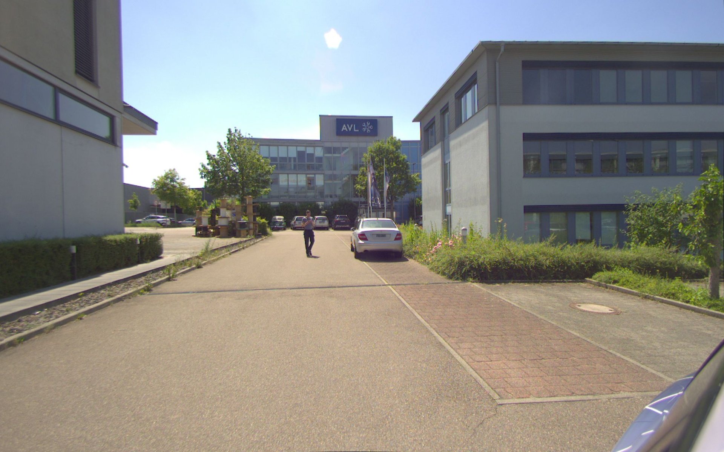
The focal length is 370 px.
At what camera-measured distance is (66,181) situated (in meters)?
9.81

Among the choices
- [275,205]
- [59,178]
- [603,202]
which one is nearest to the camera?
[59,178]

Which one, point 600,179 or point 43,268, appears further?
point 600,179

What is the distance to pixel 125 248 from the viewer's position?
1032 cm

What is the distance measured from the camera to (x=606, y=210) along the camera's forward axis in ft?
57.1

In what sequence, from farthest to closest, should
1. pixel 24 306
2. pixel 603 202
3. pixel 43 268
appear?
1. pixel 603 202
2. pixel 43 268
3. pixel 24 306

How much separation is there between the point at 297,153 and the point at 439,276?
142ft

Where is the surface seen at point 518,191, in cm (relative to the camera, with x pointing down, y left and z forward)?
(-132, -731, 1695)

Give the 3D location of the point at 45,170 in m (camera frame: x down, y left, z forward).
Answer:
(-1.18, 7.54, 9.06)

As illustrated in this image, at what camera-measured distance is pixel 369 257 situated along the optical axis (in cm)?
1354

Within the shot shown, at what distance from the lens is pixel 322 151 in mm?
50540

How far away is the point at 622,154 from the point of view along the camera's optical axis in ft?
56.9

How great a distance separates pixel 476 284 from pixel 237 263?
793 centimetres

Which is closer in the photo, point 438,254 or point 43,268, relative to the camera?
point 43,268

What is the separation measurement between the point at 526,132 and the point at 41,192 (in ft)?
57.4

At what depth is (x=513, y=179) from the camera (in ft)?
55.5

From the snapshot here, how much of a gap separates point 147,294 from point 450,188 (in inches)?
751

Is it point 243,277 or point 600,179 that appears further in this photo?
point 600,179

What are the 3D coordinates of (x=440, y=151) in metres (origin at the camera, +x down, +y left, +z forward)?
(-4.43, -5.54, 24.69)

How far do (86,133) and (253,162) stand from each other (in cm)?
2698

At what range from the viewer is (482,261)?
8672mm

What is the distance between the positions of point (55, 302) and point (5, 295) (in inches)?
45.7

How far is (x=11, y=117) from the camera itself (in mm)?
8086
